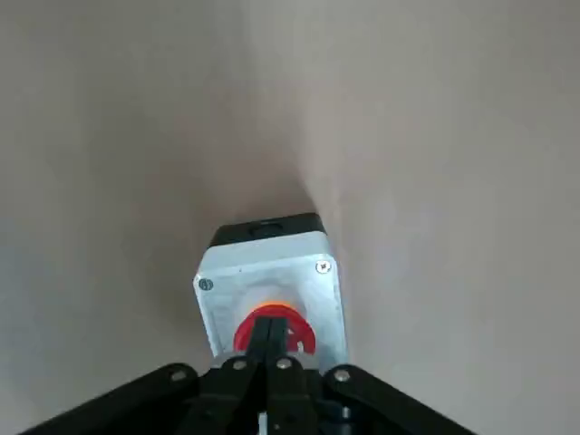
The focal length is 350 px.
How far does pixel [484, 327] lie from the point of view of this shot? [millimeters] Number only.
265

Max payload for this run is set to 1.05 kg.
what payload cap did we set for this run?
1.05 kg

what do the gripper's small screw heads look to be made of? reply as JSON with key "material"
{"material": "metal"}

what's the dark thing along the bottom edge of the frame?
It looks like the black gripper, with its fingers pointing up into the view.

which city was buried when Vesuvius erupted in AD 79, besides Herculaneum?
Pompeii was buried in that eruption.

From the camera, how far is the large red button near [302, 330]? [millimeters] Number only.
161

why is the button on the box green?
It's not green, it's red.

